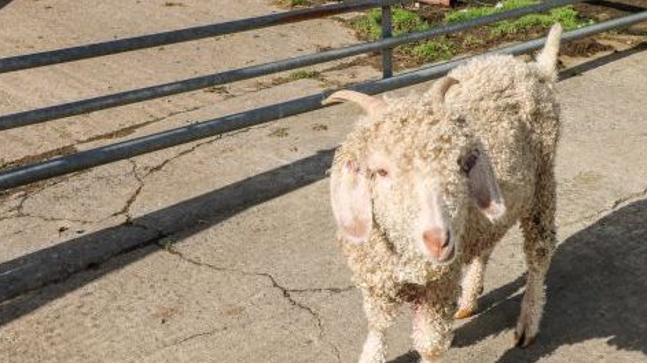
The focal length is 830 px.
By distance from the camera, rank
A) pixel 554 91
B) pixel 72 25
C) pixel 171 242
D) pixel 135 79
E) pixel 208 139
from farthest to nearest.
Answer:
pixel 72 25 > pixel 135 79 > pixel 208 139 > pixel 171 242 > pixel 554 91

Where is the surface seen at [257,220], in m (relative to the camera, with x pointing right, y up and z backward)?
(-0.33, -0.20, -4.24)

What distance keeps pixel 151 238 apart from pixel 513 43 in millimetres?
4064

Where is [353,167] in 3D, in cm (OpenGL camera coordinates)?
(9, 4, -246)

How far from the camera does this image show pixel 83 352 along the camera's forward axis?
3.26m

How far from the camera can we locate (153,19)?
808 centimetres

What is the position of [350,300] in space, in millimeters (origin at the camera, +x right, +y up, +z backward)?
(118, -509, -3531)

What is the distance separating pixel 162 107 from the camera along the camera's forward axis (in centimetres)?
587

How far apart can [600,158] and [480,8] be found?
11.3 feet

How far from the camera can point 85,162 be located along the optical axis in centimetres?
410

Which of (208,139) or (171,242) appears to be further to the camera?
(208,139)

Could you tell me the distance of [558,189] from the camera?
4457 mm

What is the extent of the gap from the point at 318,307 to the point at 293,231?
71 cm

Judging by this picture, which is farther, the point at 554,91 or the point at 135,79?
the point at 135,79

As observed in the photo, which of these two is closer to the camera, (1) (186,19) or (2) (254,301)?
(2) (254,301)

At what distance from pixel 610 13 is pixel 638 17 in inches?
55.8

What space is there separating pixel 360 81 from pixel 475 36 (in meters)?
1.53

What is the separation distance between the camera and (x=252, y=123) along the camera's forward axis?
15.4 ft

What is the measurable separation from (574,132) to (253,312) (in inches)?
107

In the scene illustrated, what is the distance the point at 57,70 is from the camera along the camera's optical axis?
662cm

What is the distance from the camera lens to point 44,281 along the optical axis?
375cm

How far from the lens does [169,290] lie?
3648 millimetres

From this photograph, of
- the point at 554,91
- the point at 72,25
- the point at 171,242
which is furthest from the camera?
the point at 72,25
